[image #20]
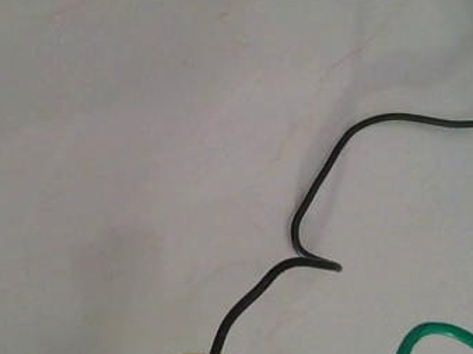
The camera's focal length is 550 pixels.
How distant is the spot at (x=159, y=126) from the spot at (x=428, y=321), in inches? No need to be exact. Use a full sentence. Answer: The real-world distance between the spot at (x=428, y=321) and the spot at (x=159, y=126) is approximately 5 inches.
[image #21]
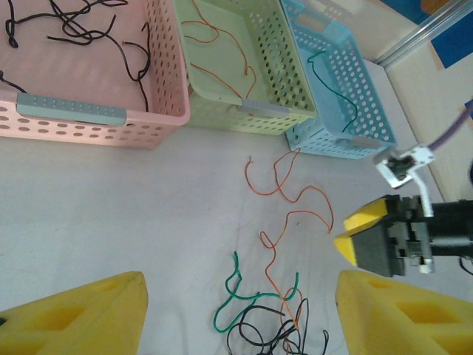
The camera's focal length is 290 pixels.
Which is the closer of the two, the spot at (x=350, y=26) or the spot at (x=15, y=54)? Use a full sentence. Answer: Comparing the spot at (x=350, y=26) and the spot at (x=15, y=54), the smaller distance from the camera belongs to the spot at (x=15, y=54).
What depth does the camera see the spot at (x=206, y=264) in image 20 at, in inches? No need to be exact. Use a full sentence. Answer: From where the picture was taken, the spot at (x=206, y=264) in image 20 is about 7 inches away.
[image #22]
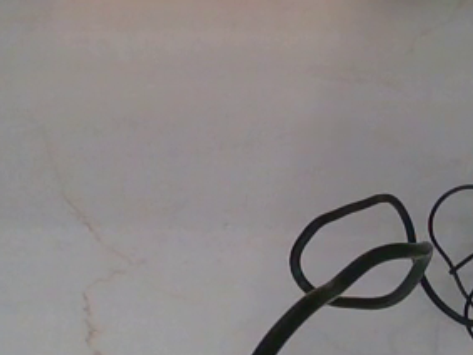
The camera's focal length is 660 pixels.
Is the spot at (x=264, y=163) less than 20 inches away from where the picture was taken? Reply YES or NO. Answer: YES
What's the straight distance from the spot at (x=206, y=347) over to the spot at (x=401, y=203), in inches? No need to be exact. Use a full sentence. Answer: The distance from the spot at (x=206, y=347) to the spot at (x=401, y=203) is 5 inches.
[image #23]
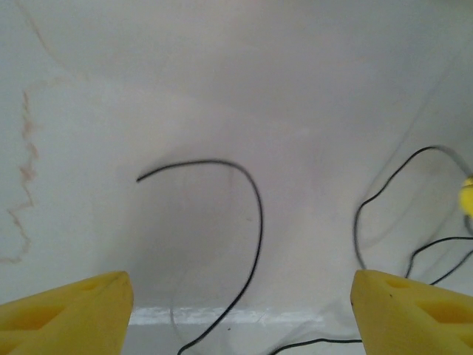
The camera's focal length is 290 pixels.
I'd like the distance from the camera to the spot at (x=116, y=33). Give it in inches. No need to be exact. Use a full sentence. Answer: The distance between the camera and the spot at (x=116, y=33) comes out to 6 inches.
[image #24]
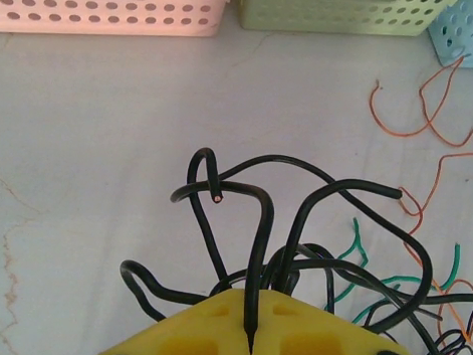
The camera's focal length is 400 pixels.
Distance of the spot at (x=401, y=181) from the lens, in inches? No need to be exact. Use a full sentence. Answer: The spot at (x=401, y=181) has a depth from the camera of 13 inches.
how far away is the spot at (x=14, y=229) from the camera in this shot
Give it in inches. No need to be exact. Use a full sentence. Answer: The range from the camera to the spot at (x=14, y=229) is 11 inches.
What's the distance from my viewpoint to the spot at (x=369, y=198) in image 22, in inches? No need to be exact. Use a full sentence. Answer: The estimated depth of the spot at (x=369, y=198) in image 22 from the camera is 13 inches.
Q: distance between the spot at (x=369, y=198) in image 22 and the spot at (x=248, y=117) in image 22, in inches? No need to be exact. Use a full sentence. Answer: In the real scene, the spot at (x=369, y=198) in image 22 and the spot at (x=248, y=117) in image 22 are separated by 3 inches, point to point.
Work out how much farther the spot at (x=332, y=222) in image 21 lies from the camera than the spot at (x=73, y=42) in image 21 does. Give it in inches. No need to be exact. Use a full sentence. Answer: The camera's distance to the spot at (x=332, y=222) in image 21 is greater than its distance to the spot at (x=73, y=42) in image 21 by 5 inches.
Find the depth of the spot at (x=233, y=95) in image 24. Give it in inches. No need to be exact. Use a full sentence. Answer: Looking through the camera, the spot at (x=233, y=95) in image 24 is about 13 inches away.
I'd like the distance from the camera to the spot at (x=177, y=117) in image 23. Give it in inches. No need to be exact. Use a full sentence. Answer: Relative to the camera, the spot at (x=177, y=117) in image 23 sits at a depth of 7 inches.
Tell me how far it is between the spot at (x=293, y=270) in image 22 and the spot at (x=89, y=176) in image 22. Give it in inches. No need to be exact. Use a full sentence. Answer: Between the spot at (x=293, y=270) in image 22 and the spot at (x=89, y=176) in image 22, the distance is 4 inches.
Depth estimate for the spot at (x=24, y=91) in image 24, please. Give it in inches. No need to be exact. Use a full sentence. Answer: From the lens, the spot at (x=24, y=91) in image 24 is about 12 inches away.
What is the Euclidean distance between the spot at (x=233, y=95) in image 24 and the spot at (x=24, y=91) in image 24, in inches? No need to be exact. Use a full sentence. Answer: The real-world distance between the spot at (x=233, y=95) in image 24 and the spot at (x=24, y=91) in image 24 is approximately 6 inches.
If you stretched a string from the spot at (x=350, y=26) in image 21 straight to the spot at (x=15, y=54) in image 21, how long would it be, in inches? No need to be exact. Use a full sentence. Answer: The actual distance between the spot at (x=350, y=26) in image 21 and the spot at (x=15, y=54) in image 21 is close to 29 inches.
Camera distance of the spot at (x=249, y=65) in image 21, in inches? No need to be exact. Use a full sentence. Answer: From where the picture was taken, the spot at (x=249, y=65) in image 21 is about 20 inches away.
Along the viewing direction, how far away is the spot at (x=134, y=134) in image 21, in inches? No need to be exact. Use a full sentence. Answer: From the lens, the spot at (x=134, y=134) in image 21 is about 12 inches away.
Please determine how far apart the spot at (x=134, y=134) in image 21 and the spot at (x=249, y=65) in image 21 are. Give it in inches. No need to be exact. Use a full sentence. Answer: The spot at (x=134, y=134) in image 21 and the spot at (x=249, y=65) in image 21 sit about 11 inches from each other.
